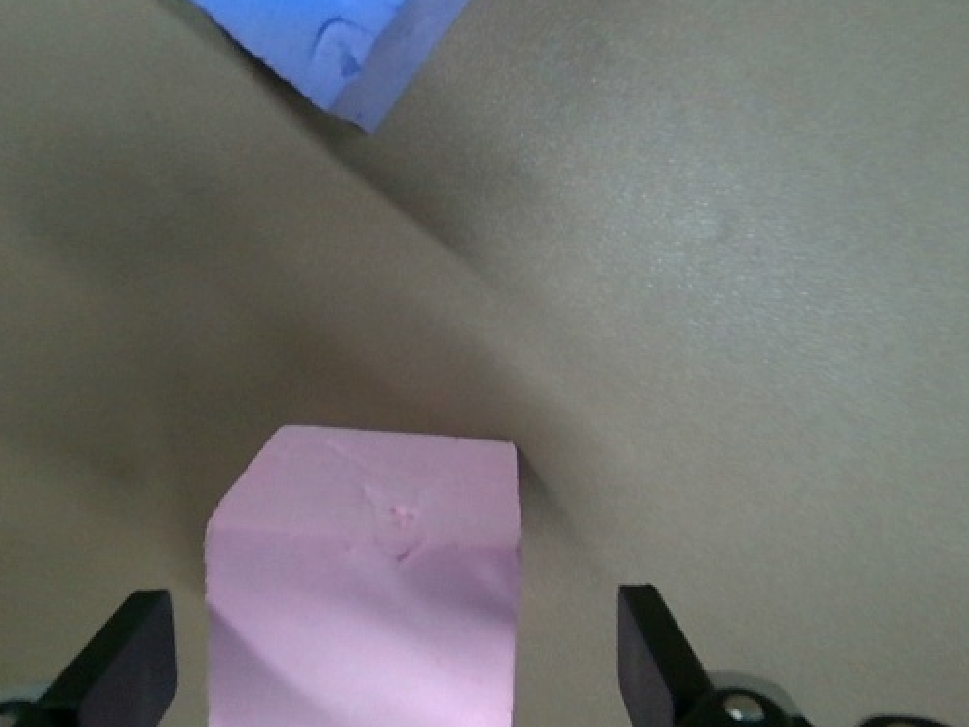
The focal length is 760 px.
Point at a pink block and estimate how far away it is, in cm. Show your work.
Position in the image: (361, 552)
Edge pixels: (209, 607), (517, 607)
Size in the image = 517 - 209 = 308 px
Physical size ~ 5.8 cm
Depth = focal length * physical size / size in the image = 760 * 5.8 / 308 = 14.3 cm
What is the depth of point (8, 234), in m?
0.195
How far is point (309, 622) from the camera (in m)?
0.143
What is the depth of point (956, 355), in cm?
19.1
